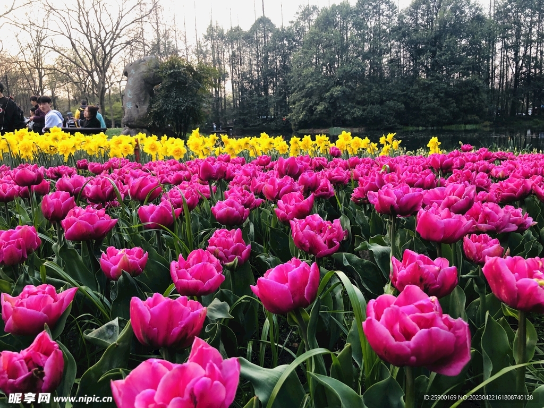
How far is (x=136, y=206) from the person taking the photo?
1692mm

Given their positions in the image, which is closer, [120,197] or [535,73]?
[120,197]

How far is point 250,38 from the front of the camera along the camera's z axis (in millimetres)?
34875

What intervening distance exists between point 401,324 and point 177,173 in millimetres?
1620

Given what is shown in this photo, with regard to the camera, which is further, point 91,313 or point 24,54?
point 24,54

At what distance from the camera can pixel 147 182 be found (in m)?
1.47

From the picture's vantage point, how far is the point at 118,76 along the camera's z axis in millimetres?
26000

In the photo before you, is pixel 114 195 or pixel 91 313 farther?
pixel 114 195

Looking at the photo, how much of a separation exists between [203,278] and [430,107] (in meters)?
28.9

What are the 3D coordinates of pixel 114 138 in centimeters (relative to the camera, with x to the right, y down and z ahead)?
(-164, -68, 421)

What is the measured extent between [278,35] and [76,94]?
18749 mm

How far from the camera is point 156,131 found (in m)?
17.1

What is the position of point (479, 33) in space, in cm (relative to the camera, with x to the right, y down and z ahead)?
(1376, -1129, 2683)

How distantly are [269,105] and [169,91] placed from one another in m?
16.6

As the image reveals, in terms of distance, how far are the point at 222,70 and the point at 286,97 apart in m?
5.71

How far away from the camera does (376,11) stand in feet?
101

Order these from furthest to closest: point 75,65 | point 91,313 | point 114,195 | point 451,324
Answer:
point 75,65 → point 114,195 → point 91,313 → point 451,324

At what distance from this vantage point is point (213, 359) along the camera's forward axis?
394 millimetres

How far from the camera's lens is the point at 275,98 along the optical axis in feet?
106

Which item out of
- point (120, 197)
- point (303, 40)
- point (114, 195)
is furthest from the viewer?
point (303, 40)

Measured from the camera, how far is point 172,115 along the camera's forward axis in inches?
651

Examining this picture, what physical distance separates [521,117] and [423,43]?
9.88m

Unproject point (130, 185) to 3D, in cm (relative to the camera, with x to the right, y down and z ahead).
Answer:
(-51, -7, 145)
